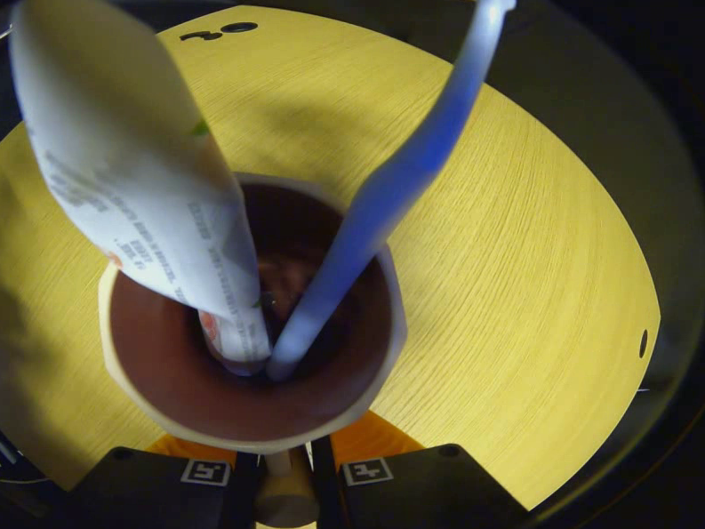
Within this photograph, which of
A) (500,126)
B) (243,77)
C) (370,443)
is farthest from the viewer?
(500,126)

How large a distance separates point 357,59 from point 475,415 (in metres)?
0.384

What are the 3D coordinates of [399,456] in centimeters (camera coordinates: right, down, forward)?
(2.0, 6.7, 7.0)

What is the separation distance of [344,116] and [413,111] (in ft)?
0.232

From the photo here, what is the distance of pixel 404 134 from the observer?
0.211m

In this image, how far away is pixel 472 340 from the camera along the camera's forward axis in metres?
0.175

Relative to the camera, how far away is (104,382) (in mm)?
111

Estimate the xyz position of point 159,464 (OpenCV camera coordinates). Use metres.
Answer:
(-0.051, 0.069, 0.049)

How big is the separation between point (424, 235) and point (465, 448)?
0.173 m

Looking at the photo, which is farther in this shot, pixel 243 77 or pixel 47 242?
pixel 243 77

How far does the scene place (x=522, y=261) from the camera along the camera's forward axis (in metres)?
0.201

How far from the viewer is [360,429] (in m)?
0.094

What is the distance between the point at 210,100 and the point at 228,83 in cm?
3.3

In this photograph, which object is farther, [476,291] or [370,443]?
[476,291]

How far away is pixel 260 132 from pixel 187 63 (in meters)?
0.177

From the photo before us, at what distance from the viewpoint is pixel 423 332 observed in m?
0.169

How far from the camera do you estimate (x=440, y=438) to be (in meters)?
0.153

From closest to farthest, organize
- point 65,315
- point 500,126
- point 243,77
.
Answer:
point 65,315 < point 243,77 < point 500,126

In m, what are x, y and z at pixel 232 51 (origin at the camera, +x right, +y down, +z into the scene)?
(-0.113, -0.279, 0.216)

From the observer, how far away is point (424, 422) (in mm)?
155

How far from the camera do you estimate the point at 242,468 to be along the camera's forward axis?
0.196 feet

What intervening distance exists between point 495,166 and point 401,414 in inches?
9.30
